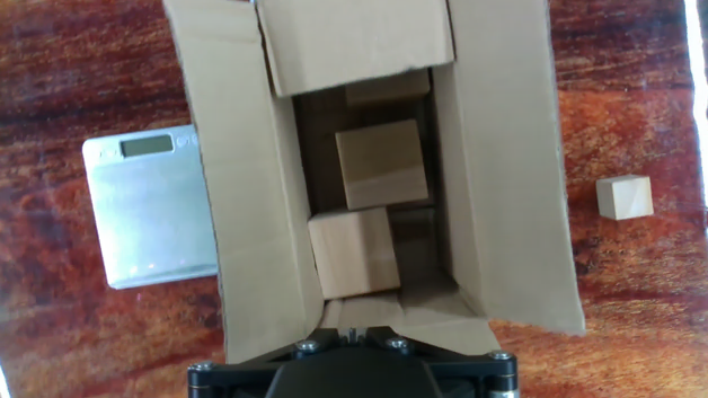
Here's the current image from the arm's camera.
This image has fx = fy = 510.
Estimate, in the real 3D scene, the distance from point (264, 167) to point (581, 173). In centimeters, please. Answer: Roughly 28.6 cm
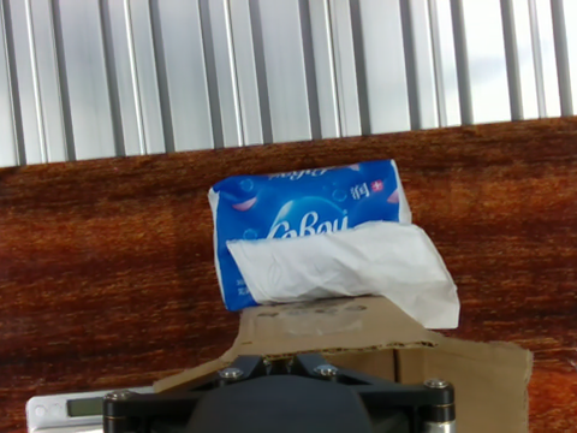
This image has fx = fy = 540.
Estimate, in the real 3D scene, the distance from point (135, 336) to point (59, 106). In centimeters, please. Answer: Roughly 19.4 cm
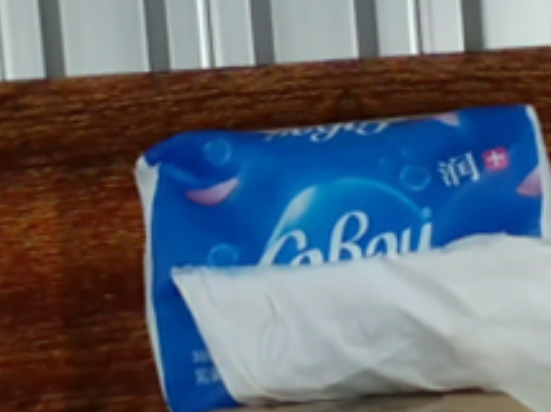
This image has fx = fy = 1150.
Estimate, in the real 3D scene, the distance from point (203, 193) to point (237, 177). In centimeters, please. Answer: Roughly 1.3 cm
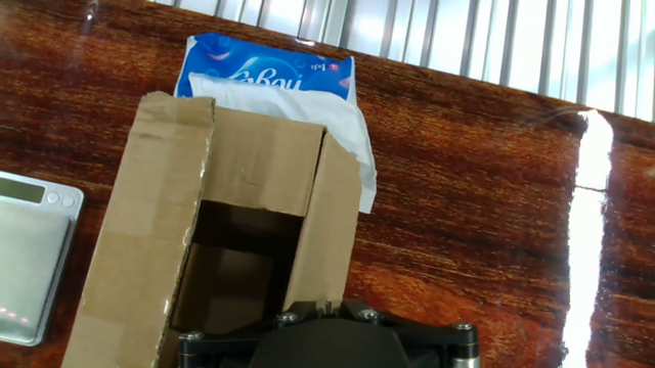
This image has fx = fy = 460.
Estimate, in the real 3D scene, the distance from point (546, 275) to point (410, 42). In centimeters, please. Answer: Roughly 25.1 cm
